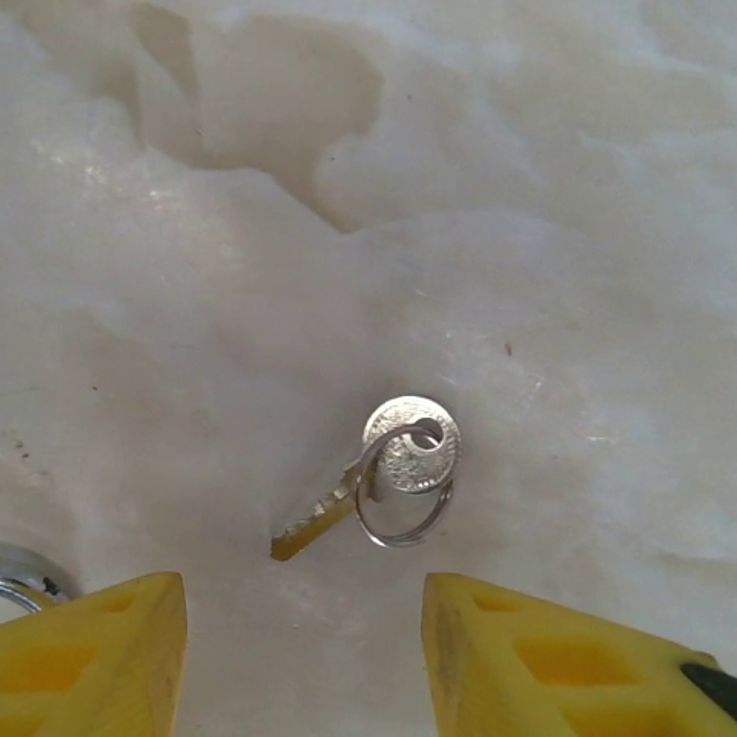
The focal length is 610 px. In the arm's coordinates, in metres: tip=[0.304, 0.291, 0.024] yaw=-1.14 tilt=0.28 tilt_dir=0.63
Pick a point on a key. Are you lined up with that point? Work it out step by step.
Key: pixel (406, 449)
Where the gripper would land: (307, 556)
Gap right in the picture ≈ 0.016 m
Gap up in the picture ≈ 0.020 m
Picture right, in the arm's axes = (cos(yaw), sin(yaw)) = (cos(-1.14), sin(-1.14)) = (0.418, -0.909)
Picture up, in the arm's axes = (-sin(yaw), cos(yaw)) = (0.909, 0.418)
Move = gap right × picture right + gap up × picture up = 0.016 × (0.418, -0.909) + 0.020 × (0.909, 0.418) = (0.025, -0.006) m
New position = tip + move = (0.304, 0.291) + (0.025, -0.006) = (0.329, 0.285) m
Distance to move = √(0.025² + (-0.006)²) = 0.026 m
Lined up (within 0.02 m)? 0.026 ≥ 0.02, so no
